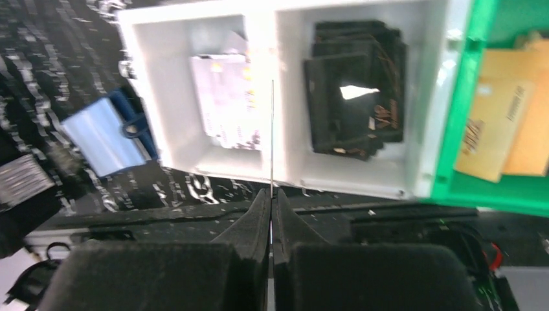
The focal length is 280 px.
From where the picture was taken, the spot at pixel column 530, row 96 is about 199 millimetres away.
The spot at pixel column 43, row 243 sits 673 millimetres from the camera.
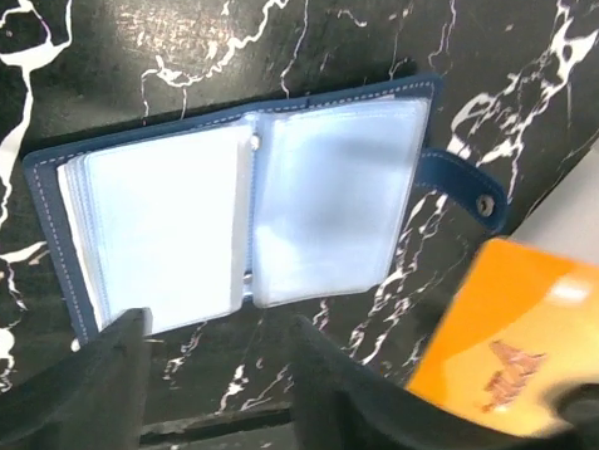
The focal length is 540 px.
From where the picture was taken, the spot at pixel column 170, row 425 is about 308 millimetres away.
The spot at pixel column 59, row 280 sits 204 millimetres from the camera.
